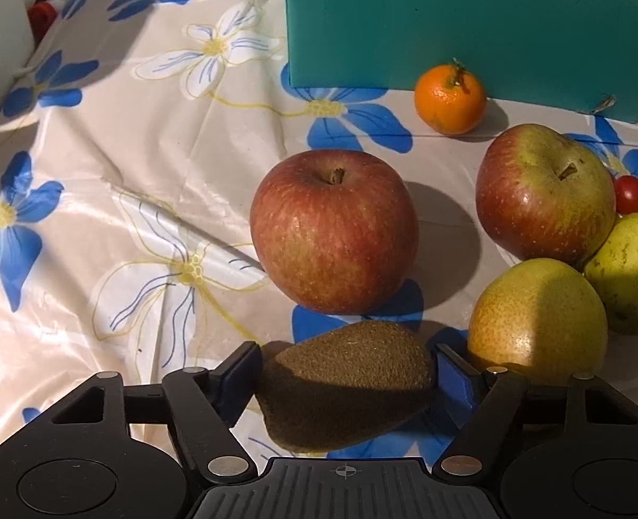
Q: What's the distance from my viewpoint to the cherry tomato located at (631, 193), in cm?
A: 18.1 cm
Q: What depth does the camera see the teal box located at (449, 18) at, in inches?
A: 6.9 in
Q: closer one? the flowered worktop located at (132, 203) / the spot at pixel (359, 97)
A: The flowered worktop located at (132, 203)
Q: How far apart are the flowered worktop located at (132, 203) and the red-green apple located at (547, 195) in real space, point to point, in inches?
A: 7.7 in
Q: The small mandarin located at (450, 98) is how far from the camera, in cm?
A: 18.7 cm
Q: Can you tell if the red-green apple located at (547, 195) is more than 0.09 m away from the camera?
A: Yes
